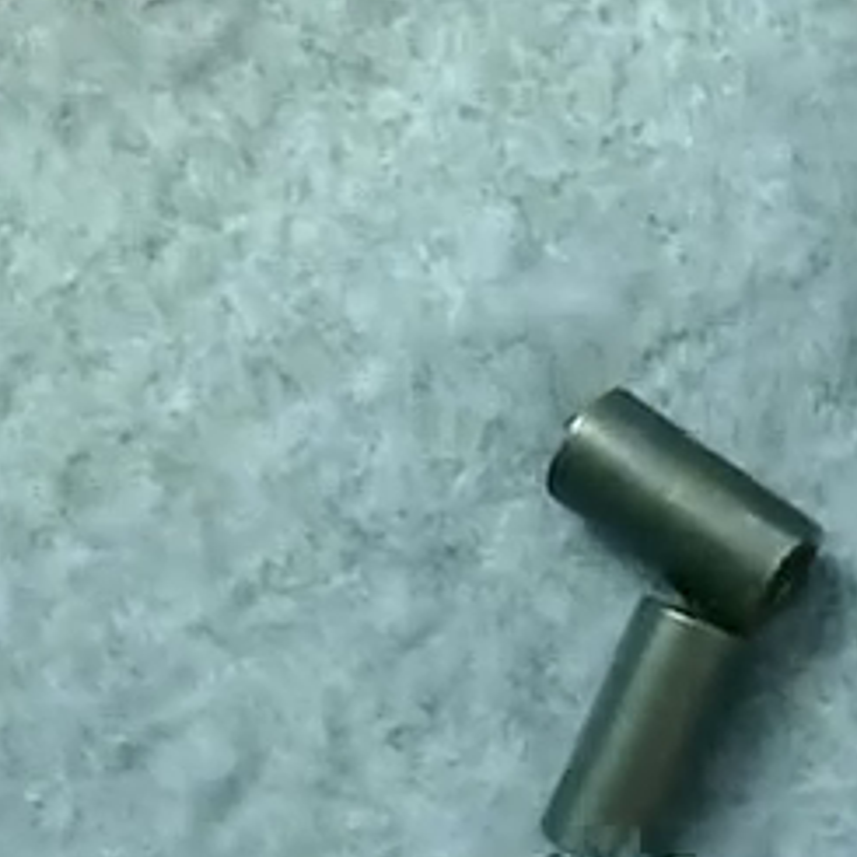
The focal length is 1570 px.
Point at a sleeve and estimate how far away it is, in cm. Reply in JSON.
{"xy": [662, 725], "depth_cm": 20.1}
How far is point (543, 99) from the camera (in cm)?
22.9
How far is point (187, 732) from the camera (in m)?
0.234
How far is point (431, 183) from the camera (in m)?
0.232
